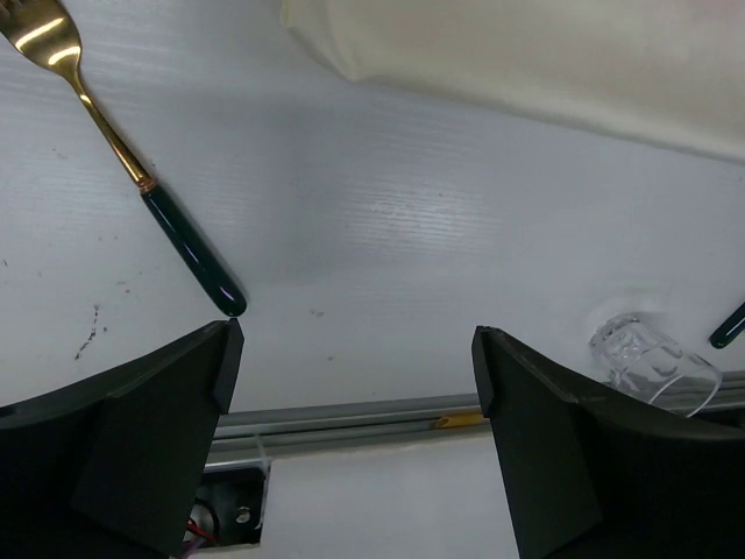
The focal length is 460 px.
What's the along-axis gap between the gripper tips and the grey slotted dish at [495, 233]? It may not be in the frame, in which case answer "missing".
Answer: missing
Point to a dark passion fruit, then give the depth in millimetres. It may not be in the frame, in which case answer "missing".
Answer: missing
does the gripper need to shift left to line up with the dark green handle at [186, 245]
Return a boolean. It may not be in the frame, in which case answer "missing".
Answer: True
